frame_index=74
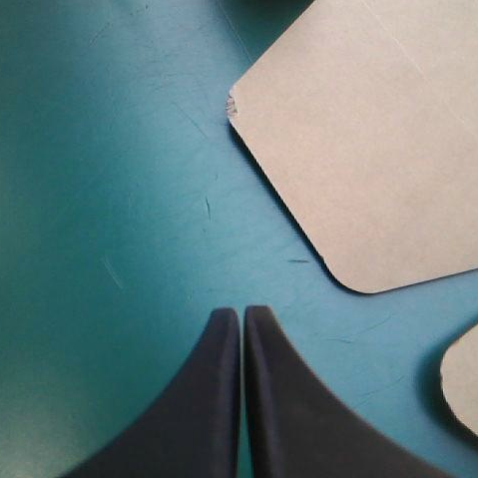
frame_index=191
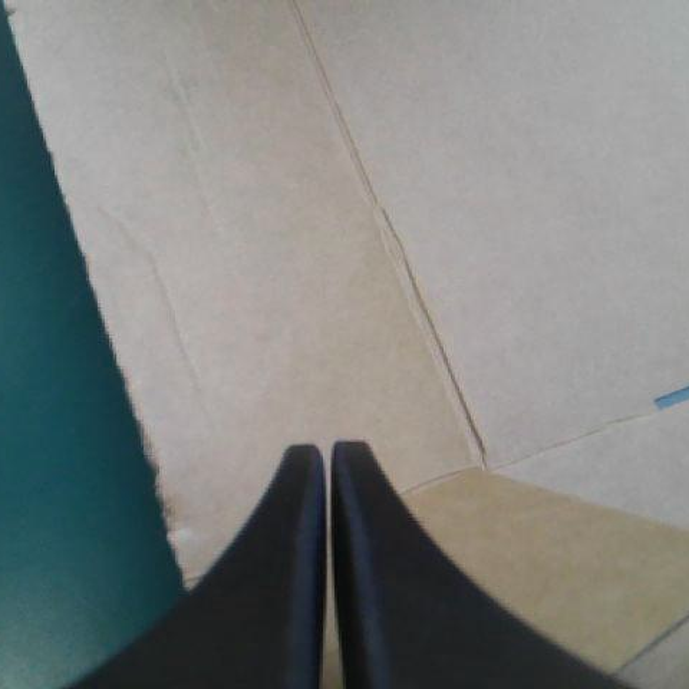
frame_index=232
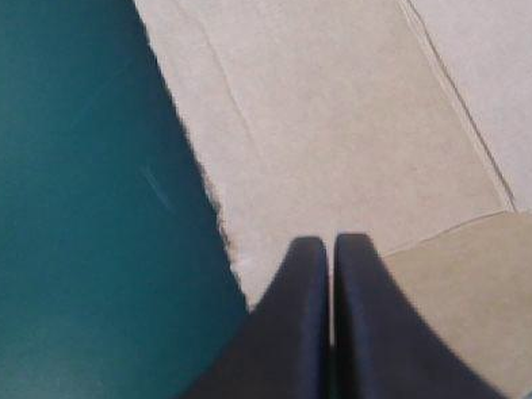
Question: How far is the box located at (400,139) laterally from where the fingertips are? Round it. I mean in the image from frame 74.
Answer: Right: 7 cm

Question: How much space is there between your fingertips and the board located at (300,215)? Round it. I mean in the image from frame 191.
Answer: 11 cm

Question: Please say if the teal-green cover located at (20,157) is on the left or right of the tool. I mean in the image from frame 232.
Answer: Left

